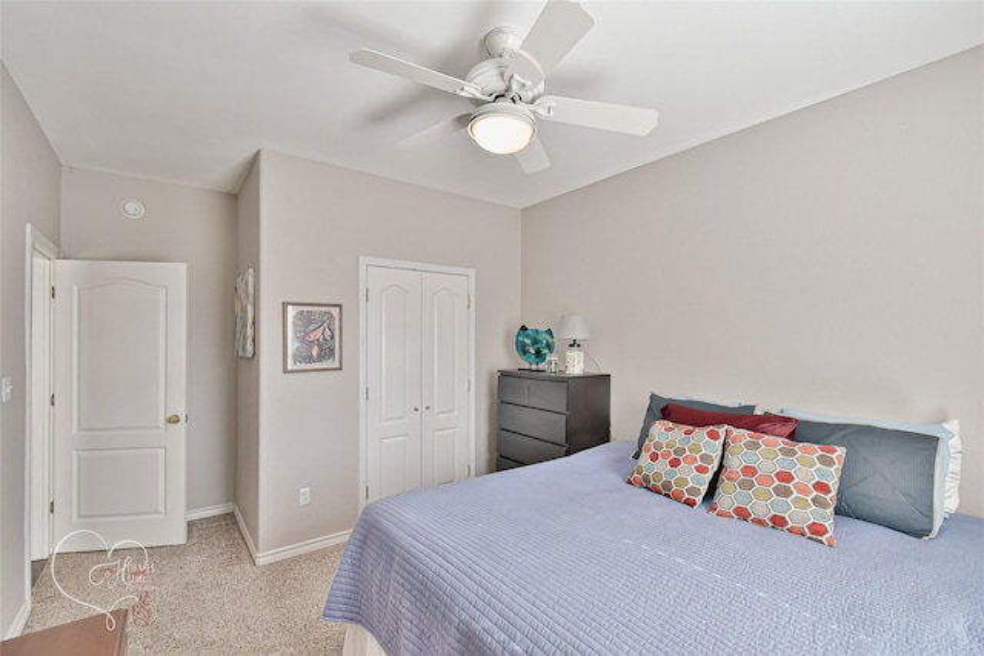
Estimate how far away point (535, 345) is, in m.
3.719
